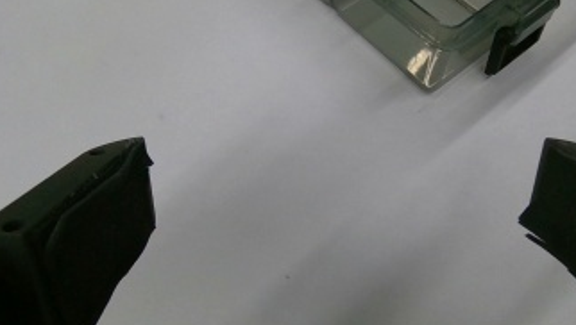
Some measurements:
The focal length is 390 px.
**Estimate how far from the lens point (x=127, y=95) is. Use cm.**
Looks like 18.2 cm.

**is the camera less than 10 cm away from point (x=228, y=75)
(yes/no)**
no

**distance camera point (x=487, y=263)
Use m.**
That's 0.129 m.

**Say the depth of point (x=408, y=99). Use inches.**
Point (x=408, y=99) sits about 6.2 in away.

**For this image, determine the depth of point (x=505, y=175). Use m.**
That's 0.139 m.

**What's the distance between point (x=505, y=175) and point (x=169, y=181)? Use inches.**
Somewhere around 5.1 in.

